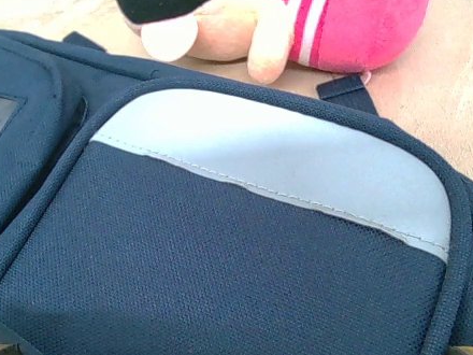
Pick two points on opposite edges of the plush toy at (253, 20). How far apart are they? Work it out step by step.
Real size: about 16.2 cm
Opposite edges: (126, 20), (423, 20)
Size in pixels = 423 - 126 = 297 px
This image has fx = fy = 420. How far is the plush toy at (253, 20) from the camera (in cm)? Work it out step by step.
Distance = focal length * real size / size in pixels = 420 * 16.2 / 297 = 22.9 cm
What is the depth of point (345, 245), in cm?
11.0
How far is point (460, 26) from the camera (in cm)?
28.0
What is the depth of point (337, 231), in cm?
11.2
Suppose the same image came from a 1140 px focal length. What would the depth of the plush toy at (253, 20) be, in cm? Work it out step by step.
Distance = focal length * real size / size in pixels = 1140 * 16.2 / 297 = 62.2 cm
